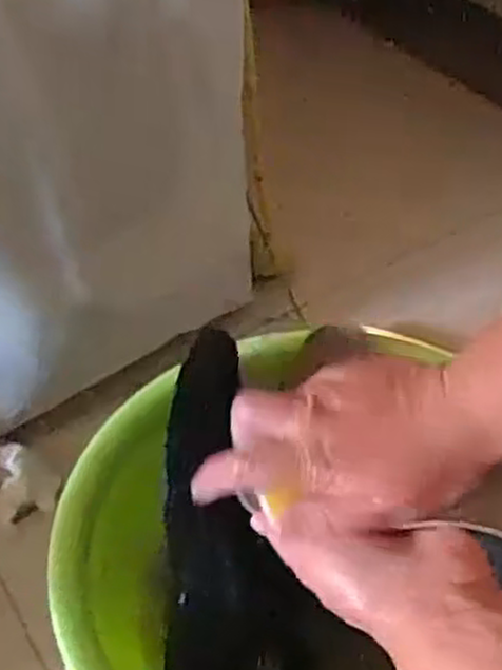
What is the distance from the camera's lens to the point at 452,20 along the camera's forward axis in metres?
1.242

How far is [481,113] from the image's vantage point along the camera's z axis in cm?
126.3

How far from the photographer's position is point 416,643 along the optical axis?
34.1cm

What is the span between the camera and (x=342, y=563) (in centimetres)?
36.9

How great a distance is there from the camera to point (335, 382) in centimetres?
40.3

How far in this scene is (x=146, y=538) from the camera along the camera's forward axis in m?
0.595

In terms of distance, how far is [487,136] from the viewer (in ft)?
4.040

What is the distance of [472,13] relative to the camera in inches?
47.45

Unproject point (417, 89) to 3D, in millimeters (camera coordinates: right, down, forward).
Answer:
(265, -389, 1294)

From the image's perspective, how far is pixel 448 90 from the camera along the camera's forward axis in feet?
4.204

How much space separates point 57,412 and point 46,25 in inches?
14.51

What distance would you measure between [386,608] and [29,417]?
501 millimetres

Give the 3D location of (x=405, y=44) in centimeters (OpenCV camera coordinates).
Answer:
(25.2, -47.0, 132.9)

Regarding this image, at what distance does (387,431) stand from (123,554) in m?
0.289

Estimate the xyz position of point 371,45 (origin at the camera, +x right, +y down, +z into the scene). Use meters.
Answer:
(0.203, -0.481, 1.366)
